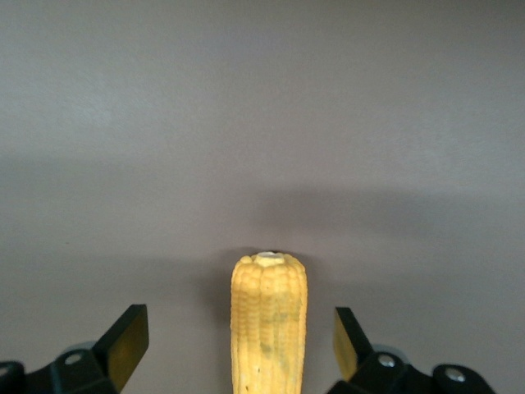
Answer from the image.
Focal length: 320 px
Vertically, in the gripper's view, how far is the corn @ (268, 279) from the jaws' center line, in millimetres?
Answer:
5 mm up
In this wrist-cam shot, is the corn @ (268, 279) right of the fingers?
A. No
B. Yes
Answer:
B.
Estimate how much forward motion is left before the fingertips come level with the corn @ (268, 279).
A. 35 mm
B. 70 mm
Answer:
A.
